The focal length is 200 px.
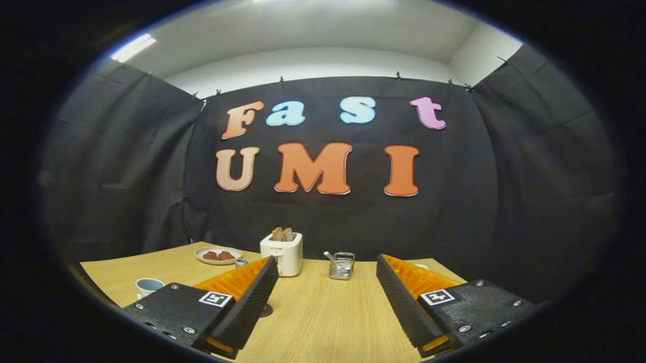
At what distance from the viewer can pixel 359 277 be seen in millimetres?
592

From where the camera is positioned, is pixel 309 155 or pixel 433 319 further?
pixel 309 155

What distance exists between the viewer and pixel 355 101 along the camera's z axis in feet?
3.038

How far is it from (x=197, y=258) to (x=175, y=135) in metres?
0.805

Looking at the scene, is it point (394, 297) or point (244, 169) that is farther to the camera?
point (244, 169)

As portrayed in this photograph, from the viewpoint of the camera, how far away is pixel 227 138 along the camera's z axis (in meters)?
1.031

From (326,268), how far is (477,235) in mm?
767

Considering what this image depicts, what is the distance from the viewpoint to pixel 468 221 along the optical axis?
749 mm

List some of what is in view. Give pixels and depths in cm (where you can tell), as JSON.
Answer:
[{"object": "wooden table", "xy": [316, 321], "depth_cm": 33.3}, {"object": "cup", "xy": [148, 286]}]

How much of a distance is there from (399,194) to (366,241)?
0.913 ft

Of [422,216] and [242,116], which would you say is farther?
[242,116]

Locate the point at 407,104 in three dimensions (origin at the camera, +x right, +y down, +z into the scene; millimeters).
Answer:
(430, -460, 883)

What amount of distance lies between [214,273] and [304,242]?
1.461ft

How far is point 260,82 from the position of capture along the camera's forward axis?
4.512ft

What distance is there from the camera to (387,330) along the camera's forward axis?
0.910 feet

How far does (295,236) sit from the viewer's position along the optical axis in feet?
2.439

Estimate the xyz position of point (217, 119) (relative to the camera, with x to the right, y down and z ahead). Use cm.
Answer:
(-66.9, -46.0, 107.4)

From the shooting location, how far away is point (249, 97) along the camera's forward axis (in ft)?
3.463
